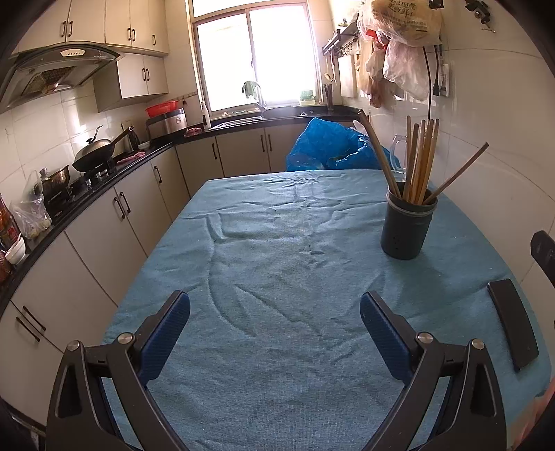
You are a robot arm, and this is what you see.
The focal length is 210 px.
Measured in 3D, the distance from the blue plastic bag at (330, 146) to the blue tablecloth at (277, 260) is 68.3 cm.
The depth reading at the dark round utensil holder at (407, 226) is 26.0 cm.
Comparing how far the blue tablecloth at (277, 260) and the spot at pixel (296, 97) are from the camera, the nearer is the blue tablecloth at (277, 260).
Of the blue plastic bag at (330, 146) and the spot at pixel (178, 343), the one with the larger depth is the blue plastic bag at (330, 146).
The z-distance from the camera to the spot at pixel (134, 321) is 24.2 cm.
